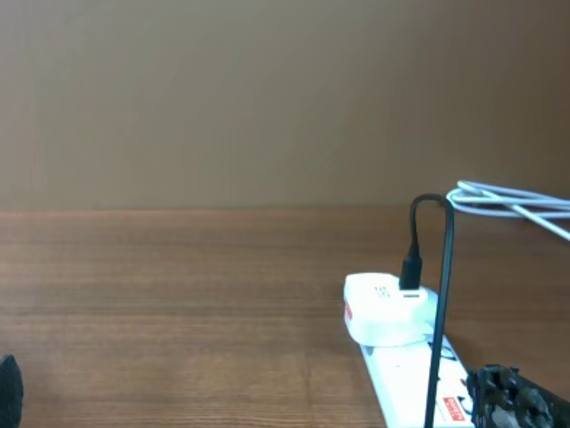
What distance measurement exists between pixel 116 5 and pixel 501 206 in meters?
0.56

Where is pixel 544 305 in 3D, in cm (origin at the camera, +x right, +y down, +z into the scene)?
(24.7, 8.7, 46.7)

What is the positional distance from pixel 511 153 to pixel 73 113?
1.933 feet

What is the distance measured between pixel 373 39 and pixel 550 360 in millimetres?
397

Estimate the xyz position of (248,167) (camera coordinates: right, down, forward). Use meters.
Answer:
(-0.050, -0.062, 0.632)

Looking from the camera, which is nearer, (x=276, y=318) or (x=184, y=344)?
(x=184, y=344)

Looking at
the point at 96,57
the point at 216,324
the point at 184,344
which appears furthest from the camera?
the point at 96,57

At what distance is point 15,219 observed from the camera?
587 millimetres

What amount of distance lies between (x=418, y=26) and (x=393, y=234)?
0.839 feet

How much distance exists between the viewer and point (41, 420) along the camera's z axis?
0.31m

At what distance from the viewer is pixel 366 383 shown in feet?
1.18

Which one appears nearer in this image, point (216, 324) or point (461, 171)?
point (216, 324)

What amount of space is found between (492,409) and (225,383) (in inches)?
11.24

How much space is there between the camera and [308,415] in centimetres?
32.8

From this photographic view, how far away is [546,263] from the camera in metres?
0.55

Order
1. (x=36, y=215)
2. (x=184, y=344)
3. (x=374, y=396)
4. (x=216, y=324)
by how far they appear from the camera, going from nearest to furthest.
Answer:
(x=374, y=396) → (x=184, y=344) → (x=216, y=324) → (x=36, y=215)

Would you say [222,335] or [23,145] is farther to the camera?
[23,145]

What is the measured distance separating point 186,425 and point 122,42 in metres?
0.44

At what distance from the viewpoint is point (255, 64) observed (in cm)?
57.8

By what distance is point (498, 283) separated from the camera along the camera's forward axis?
1.645ft

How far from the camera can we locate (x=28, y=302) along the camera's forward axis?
0.43 m

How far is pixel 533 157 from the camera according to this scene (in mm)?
683

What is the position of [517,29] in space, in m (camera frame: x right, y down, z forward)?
(0.287, -0.229, 0.604)
